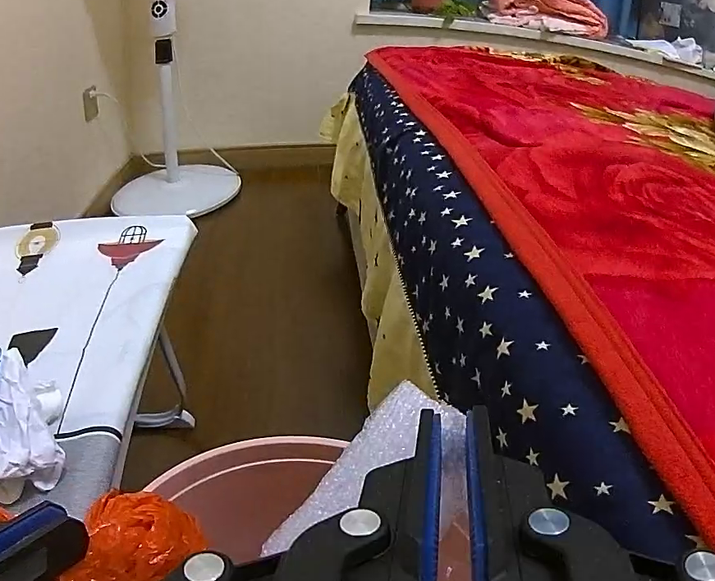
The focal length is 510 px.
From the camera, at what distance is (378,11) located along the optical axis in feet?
4.62

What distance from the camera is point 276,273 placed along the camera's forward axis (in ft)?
3.72

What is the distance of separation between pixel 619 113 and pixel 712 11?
1575 mm

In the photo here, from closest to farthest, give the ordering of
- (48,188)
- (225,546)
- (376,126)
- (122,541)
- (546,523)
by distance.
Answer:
(546,523)
(122,541)
(225,546)
(376,126)
(48,188)

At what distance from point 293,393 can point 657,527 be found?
28.92 inches

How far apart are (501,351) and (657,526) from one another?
0.12m

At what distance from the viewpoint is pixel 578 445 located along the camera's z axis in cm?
18.0

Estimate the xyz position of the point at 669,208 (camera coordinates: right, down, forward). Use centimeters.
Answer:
(21.3, -5.9, 29.8)

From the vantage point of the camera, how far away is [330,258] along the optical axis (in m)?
1.19

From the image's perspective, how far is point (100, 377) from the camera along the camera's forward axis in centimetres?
34.9

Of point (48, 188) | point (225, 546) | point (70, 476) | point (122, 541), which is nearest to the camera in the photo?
point (122, 541)

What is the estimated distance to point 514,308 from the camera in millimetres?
253

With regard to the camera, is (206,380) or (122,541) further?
(206,380)

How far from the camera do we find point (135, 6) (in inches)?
49.15

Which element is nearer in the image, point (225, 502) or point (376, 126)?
point (225, 502)

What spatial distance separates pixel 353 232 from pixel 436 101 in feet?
1.27

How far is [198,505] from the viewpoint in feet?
0.98

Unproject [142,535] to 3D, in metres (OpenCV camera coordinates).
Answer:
(-0.081, 0.085, 0.154)

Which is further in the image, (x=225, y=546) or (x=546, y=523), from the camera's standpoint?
(x=225, y=546)

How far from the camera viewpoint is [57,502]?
25.8 centimetres

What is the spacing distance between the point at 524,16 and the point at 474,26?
0.21 meters

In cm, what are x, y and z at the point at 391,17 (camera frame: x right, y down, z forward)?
(7.4, -82.3, 137.0)

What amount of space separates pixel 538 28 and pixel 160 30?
1.14m
